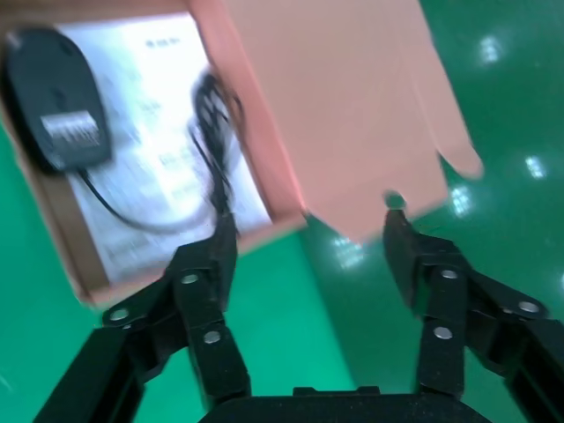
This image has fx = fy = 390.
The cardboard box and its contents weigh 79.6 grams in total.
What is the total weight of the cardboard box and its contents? The box and its contents weigh 79.6 grams in total.
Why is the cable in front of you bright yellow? It isn't yellow; it's black.
How much distance separates the camera from the spot at <415, 116>? 40.7 cm
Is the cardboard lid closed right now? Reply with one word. No
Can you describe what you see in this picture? An open cardboard box on a shiny green surface holds a black device with a cable and a white printed paper, with two black gripper fingers in the foreground.
how far away is the mouse at <53, 97> from the camera in this shot 28.1 cm
